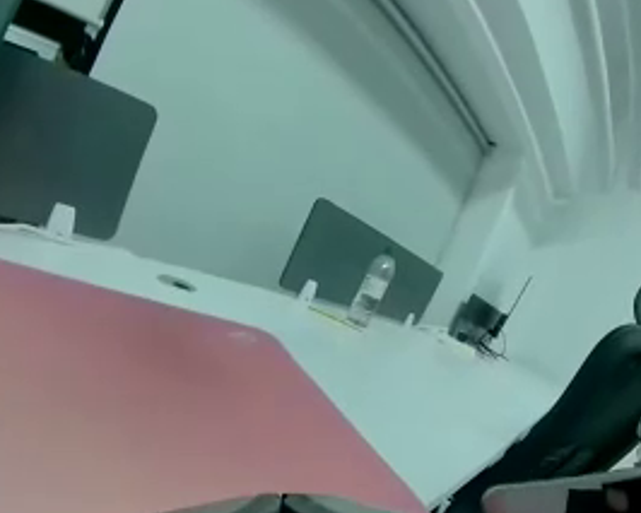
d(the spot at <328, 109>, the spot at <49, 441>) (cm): 117.2
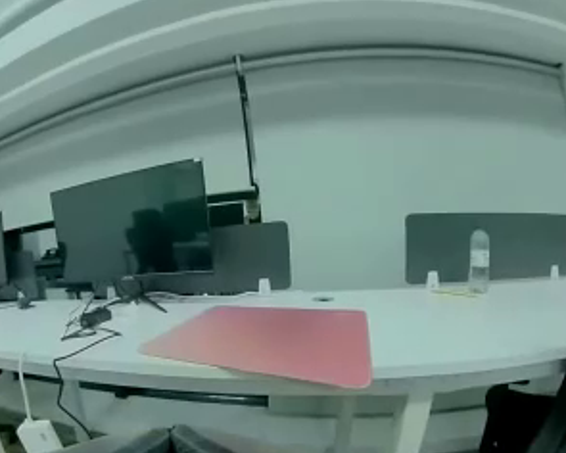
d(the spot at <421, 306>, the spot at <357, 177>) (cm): 67.2
